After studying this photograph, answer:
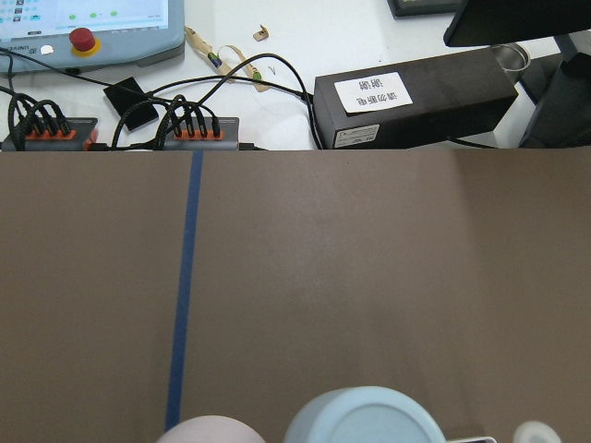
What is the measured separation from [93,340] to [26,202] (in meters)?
0.14

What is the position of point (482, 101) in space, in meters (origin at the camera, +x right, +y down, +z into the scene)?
(0.215, -0.137, 0.494)

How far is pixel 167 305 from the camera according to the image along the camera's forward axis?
0.34 m

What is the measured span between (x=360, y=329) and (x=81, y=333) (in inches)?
8.57

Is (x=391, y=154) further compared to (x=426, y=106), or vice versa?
(x=426, y=106)

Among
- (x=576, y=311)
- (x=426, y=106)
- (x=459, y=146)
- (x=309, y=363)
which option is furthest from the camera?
(x=459, y=146)

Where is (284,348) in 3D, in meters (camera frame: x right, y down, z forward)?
(-0.009, 0.100, 0.331)

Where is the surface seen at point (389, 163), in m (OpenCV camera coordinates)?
(0.089, -0.054, 0.408)

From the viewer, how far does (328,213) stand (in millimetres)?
383

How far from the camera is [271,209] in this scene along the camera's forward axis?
38.3cm

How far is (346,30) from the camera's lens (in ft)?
2.07

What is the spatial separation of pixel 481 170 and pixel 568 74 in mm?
266

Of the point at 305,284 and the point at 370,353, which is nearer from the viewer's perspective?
the point at 370,353

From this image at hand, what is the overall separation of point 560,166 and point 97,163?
17.41 inches

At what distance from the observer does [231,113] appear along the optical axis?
1.820 ft

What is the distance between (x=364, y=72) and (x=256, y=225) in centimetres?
25.0

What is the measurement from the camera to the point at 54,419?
0.30 m

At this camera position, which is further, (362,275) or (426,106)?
(426,106)

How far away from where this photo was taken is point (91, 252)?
0.36 m

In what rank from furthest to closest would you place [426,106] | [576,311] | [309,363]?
[426,106]
[576,311]
[309,363]

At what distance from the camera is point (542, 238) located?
0.38 meters

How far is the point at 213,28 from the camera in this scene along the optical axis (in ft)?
2.04

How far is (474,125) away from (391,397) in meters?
0.45
